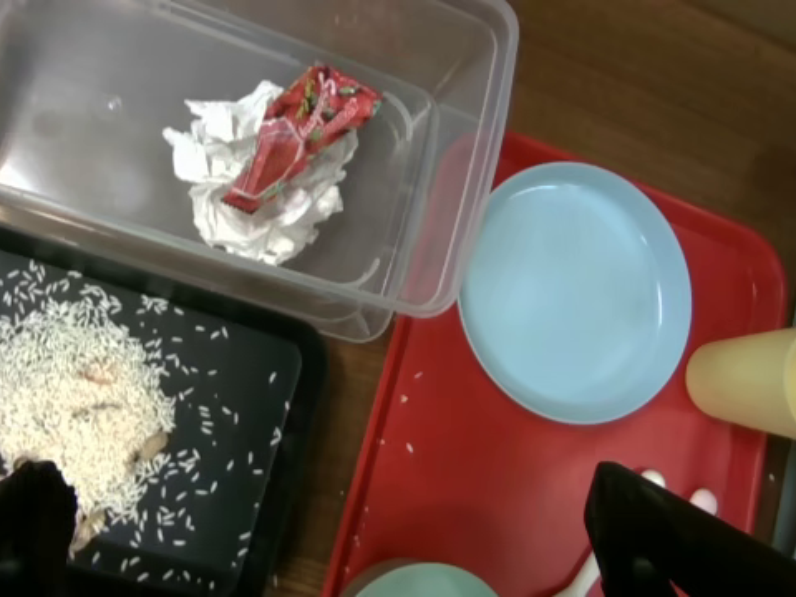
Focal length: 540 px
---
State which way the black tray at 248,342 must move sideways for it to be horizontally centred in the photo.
right
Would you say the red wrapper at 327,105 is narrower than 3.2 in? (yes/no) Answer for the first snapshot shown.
yes
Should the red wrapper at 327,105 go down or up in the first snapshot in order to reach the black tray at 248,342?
down
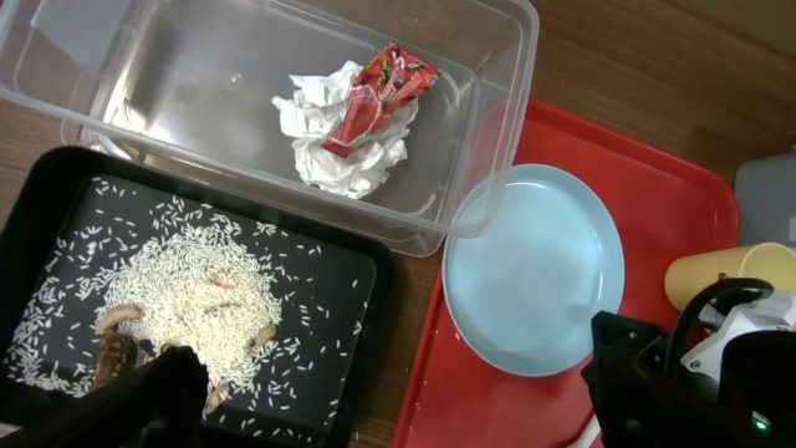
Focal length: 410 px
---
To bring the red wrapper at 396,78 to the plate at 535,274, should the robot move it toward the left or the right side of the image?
right
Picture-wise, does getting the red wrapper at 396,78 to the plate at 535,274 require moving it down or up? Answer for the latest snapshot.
down
